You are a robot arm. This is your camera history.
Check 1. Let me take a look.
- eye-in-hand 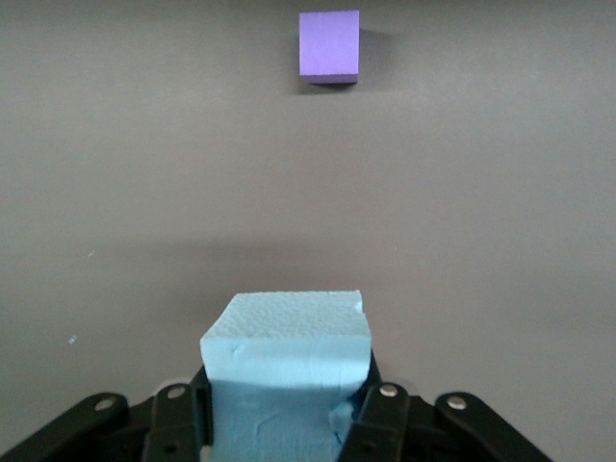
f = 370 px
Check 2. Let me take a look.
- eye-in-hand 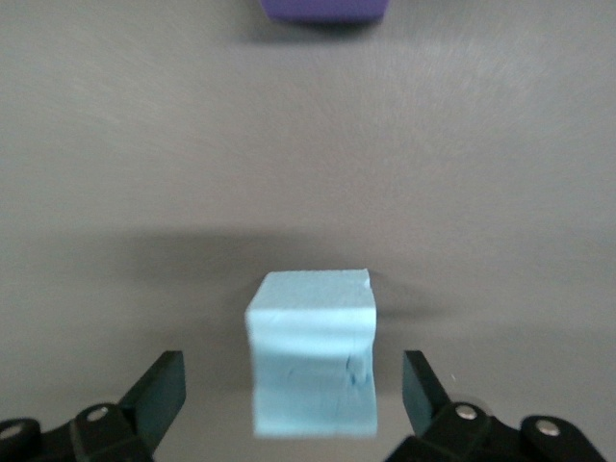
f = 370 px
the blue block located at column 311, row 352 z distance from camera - 15.8 cm
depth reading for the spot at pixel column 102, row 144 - 21.5 cm
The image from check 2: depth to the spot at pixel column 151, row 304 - 23.2 cm
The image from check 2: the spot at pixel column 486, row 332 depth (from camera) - 22.3 cm
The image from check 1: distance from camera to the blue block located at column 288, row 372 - 14.5 cm
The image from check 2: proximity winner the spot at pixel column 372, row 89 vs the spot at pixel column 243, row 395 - the spot at pixel column 372, row 89
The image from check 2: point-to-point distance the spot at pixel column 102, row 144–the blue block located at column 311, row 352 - 16.9 cm
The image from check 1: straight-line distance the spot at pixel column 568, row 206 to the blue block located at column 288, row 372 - 44.4 cm
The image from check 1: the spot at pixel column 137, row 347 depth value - 56.1 cm
